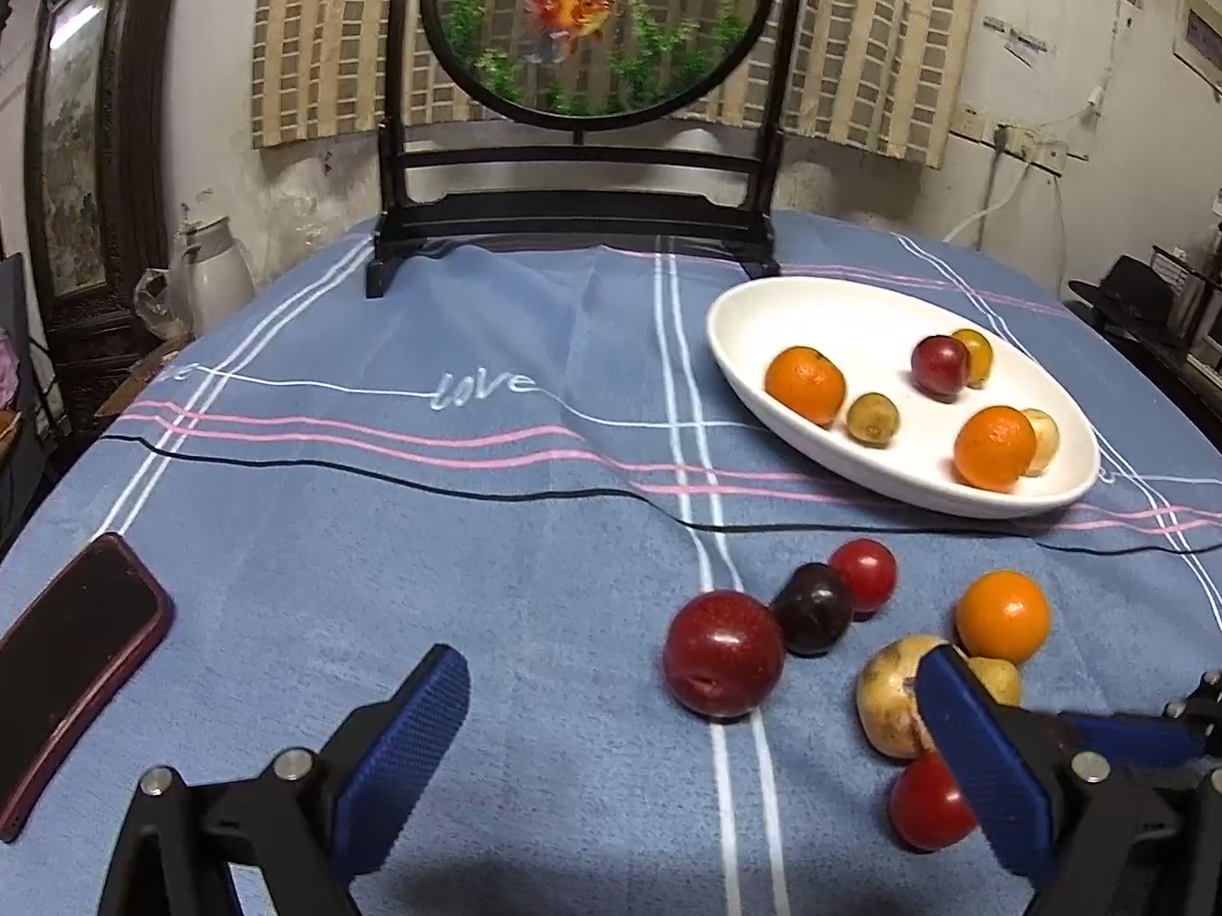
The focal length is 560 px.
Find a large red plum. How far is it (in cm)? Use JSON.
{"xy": [723, 654], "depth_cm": 15.5}
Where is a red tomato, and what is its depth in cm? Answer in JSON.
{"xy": [864, 574], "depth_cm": 19.7}
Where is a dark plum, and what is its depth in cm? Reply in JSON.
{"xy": [814, 608], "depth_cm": 18.2}
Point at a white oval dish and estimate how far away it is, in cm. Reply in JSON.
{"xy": [782, 312], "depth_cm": 37.6}
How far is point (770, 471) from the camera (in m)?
0.266
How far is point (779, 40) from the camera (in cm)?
37.2
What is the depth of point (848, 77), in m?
0.776
